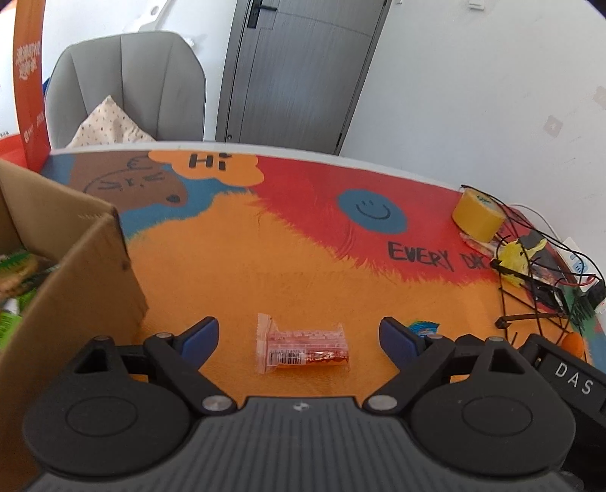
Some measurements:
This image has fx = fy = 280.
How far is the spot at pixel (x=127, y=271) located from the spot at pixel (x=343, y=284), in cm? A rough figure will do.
Approximately 17 centimeters
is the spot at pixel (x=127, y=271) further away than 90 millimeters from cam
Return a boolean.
True
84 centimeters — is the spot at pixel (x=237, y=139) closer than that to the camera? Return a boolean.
False
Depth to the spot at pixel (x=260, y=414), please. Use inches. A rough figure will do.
Approximately 2 inches
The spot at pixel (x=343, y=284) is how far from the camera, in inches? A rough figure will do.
Approximately 10 inches
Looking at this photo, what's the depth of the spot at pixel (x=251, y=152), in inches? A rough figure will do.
Approximately 15 inches
